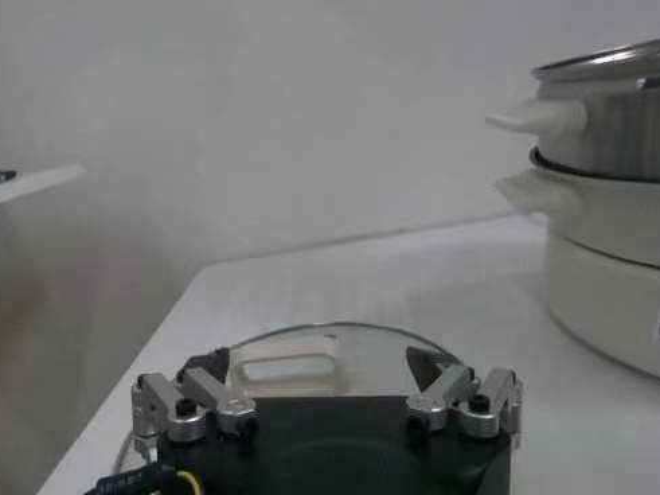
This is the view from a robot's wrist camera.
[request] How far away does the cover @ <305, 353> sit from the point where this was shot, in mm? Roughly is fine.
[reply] 311 mm
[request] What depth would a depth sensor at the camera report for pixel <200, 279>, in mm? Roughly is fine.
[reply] 675 mm
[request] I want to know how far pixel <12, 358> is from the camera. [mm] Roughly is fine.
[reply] 806 mm
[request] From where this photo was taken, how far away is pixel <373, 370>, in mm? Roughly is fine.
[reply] 390 mm
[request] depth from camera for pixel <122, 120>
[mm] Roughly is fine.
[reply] 667 mm
